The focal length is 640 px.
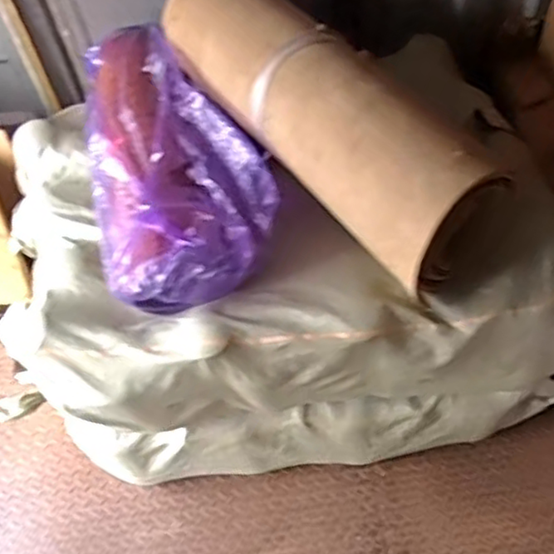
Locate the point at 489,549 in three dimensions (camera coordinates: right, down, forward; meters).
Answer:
(0.474, 0.607, 1.360)

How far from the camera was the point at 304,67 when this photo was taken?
109.7cm

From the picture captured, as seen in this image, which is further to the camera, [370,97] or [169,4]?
[169,4]

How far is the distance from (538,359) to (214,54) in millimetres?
848

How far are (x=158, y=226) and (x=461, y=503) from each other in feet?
3.069

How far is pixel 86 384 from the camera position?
1125 millimetres

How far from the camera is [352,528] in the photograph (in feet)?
4.668

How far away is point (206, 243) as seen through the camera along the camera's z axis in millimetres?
1047

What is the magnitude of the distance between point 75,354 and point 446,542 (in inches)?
35.42

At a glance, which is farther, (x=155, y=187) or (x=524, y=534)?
(x=524, y=534)

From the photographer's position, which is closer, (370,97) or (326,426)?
(370,97)

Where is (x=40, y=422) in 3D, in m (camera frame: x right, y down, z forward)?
(-0.598, 0.372, 1.652)

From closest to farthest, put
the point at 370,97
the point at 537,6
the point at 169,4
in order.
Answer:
the point at 370,97 < the point at 169,4 < the point at 537,6

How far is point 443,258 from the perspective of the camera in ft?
3.522

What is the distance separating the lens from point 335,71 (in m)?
1.092

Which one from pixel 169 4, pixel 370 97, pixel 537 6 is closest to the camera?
pixel 370 97

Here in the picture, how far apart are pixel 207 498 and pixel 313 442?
303 mm

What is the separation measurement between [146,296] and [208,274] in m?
0.109

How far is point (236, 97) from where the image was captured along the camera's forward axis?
1.244 meters

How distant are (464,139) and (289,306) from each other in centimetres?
40.5

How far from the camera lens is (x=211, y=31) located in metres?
1.241

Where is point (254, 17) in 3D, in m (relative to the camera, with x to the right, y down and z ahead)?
(-0.038, -0.470, 1.208)

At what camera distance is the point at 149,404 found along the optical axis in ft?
3.802
